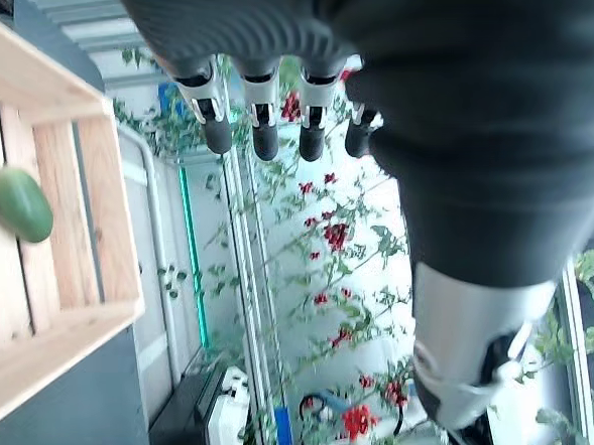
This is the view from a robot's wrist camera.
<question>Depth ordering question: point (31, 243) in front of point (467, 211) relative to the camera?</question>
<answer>No.</answer>
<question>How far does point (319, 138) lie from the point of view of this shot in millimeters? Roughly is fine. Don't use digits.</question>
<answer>One hundred eighty-five millimetres.</answer>
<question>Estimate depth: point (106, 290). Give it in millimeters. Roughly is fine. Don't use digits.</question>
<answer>Four hundred seventy-six millimetres.</answer>
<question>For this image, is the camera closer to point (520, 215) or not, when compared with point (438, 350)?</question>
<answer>Yes.</answer>
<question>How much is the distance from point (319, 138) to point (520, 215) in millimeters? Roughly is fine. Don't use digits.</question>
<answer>One hundred thirty-seven millimetres.</answer>
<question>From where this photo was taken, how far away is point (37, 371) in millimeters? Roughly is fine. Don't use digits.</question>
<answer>Two hundred ninety-five millimetres.</answer>
